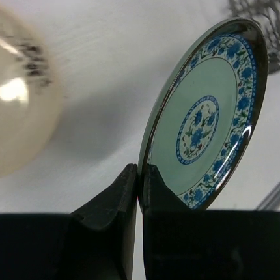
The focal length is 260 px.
What depth does the camera see pixel (59, 175) at (m)? Roughly is fine. About 0.28m.
Camera-wise, pixel (185, 36) or the plate at (211, 119), which is closer? The plate at (211, 119).
How far is pixel (107, 70) from where the picture was taken (m)? Roughly is fine. About 0.30m.
For the log: distance between the plate at (211, 119) and pixel (185, 36) (m)? Roughly is fine. About 0.20m.
Is the gap between the camera and pixel (268, 92) smaller than 0.23m? Yes or no? No.
0.84m: is pixel (255, 163) farther than that from the camera? Yes or no? No.
What is the distance between the camera and pixel (85, 153) (m)? Roughly is fine. About 0.30m.
